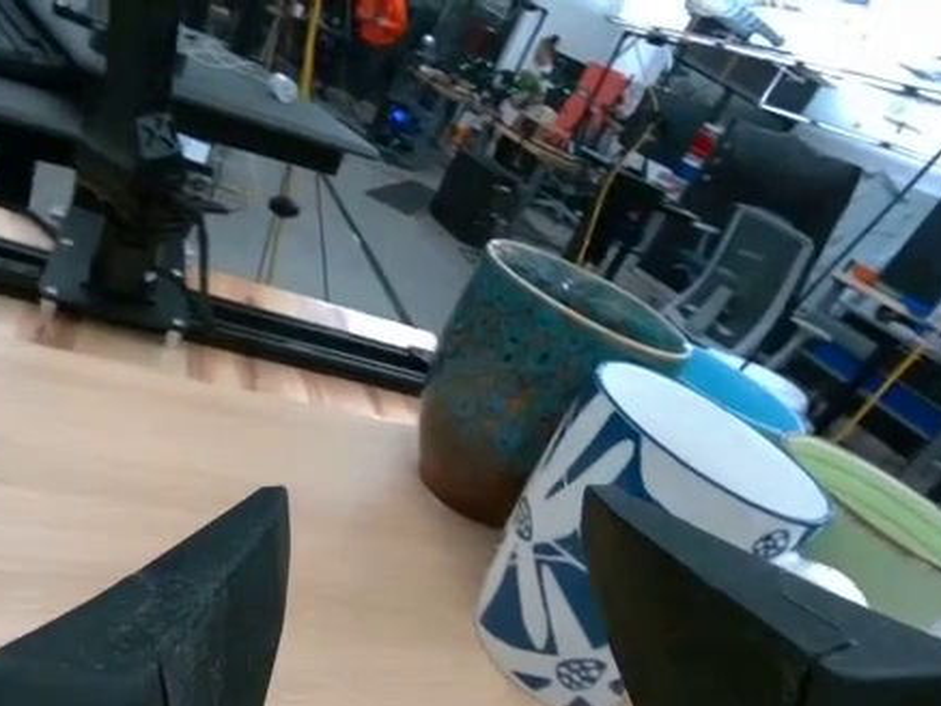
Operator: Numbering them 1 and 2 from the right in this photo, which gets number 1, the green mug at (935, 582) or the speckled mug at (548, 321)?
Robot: the green mug
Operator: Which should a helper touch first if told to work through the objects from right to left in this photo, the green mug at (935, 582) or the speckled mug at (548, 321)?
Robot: the green mug
